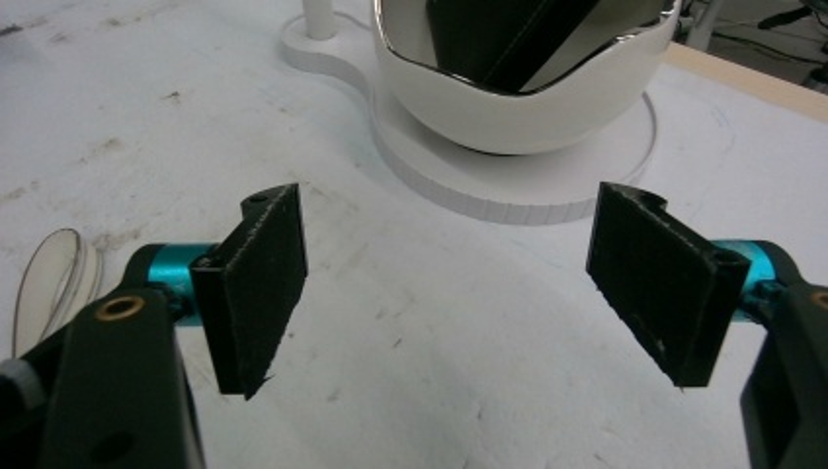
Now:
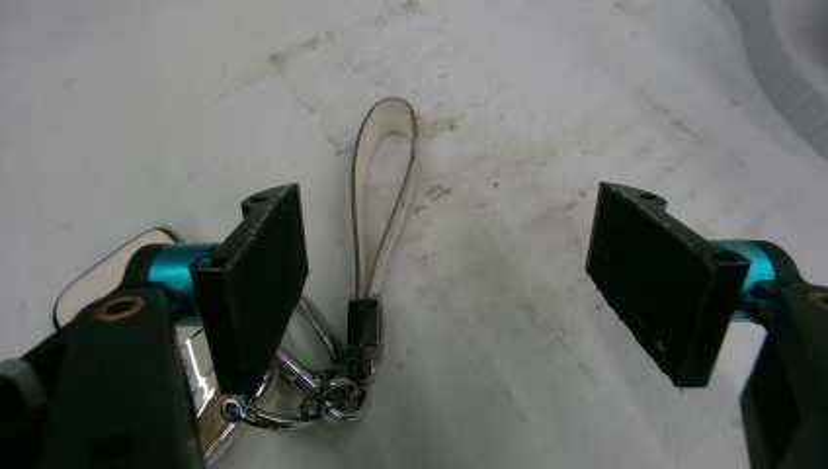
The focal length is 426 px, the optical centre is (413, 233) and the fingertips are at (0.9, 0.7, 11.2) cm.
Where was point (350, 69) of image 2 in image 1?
[51, 208]
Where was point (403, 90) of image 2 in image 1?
[97, 216]
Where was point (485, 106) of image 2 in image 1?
[166, 212]
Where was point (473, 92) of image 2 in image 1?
[157, 203]
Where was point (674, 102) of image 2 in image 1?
[314, 174]
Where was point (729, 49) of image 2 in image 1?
[359, 126]
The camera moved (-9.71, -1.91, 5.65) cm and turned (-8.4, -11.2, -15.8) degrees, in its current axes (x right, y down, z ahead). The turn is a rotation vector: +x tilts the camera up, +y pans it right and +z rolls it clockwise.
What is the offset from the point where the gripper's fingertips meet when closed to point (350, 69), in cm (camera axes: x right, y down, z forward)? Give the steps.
Same point in image 1: (51, 208)
Lens distortion: small
Without the rotation = (51, 208) rotated by (8.4, 11.2, 15.8) degrees = (191, 74)
Disparity in x = 191 - 350 = -159 px
Pixels from centre = 191 - 413 = -222 px
Depth = (focal length · move right - pixels from centre · move ahead) / disparity = (426 · (-9.71) - (-222) · 5.65) / (-159) = (-4136.46 - (-1254.3)) / (-159) = -2882.16 / (-159) = 18.1 cm
Right of the camera = (x - centre x) · depth / focal length = (350 - 413) · 18.1 / 426 = -2.7 cm
Down from the camera = (y - centre y) · depth / focal length = (69 - 233) · 18.1 / 426 = -7.0 cm
From the fingertips = (right, down, depth) - fingertips = (-2.7, -7.0, 18.1) - (0.9, 0.7, 11.2) = (-3.6, -7.7, 6.9) cm
Would closing now pinch that exact spot? no
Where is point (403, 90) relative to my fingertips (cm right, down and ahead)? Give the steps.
Same point in image 1: (97, 216)
Lens distortion: small
Without the rotation = (97, 216) rotated by (8.4, 11.2, 15.8) degrees = (226, 90)
Disparity in x = 226 - 403 = -177 px
Pixels from centre = 226 - 413 = -187 px
Depth = (focal length · move right - pixels from centre · move ahead) / disparity = (426 · (-9.71) - (-187) · 5.65) / (-177) = (-4136.46 - (-1056.55)) / (-177) = -3079.91 / (-177) = 17.4 cm
Right of the camera = (x - centre x) · depth / focal length = (403 - 413) · 17.4 / 426 = -0.4 cm
Down from the camera = (y - centre y) · depth / focal length = (90 - 233) · 17.4 / 426 = -5.8 cm
From the fingertips = (right, down, depth) - fingertips = (-0.4, -5.8, 17.4) - (0.9, 0.7, 11.2) = (-1.3, -6.5, 6.2) cm
Would closing now pinch that exact spot? no
